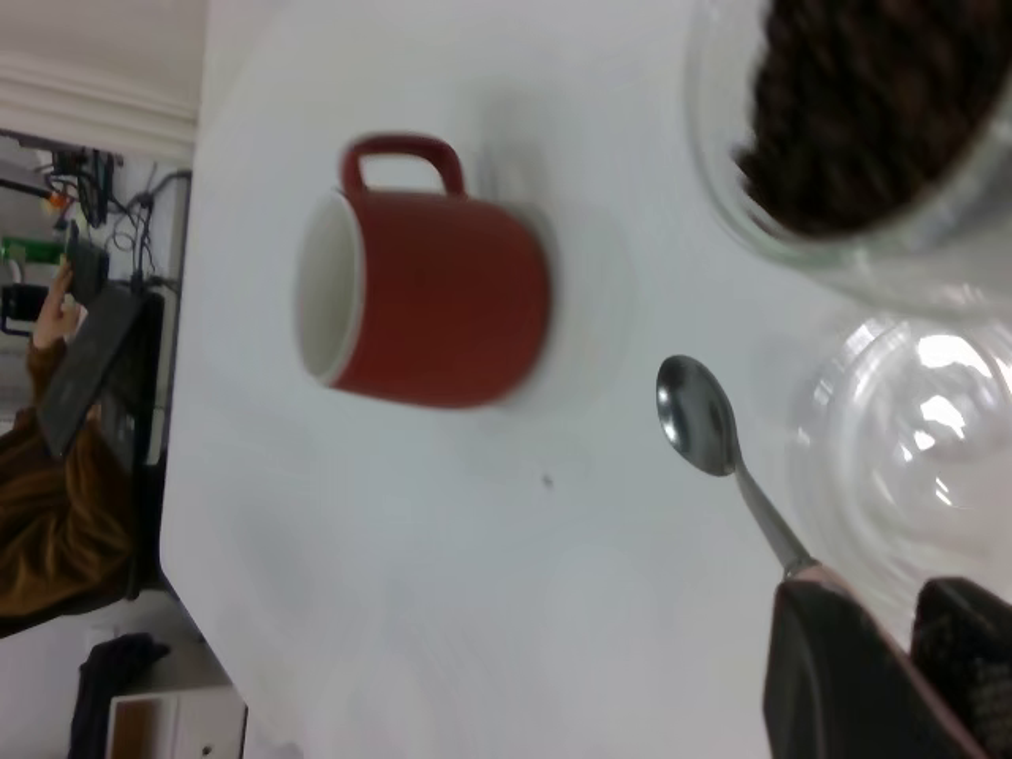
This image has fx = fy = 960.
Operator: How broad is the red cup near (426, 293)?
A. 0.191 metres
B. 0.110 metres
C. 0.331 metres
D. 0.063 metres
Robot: B.
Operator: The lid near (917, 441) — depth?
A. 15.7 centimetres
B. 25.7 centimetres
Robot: B.
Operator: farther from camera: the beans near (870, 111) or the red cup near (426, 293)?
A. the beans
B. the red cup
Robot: B.
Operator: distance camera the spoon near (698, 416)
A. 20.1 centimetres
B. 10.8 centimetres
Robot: A.
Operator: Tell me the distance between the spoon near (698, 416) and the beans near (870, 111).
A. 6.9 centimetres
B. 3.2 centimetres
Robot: A.
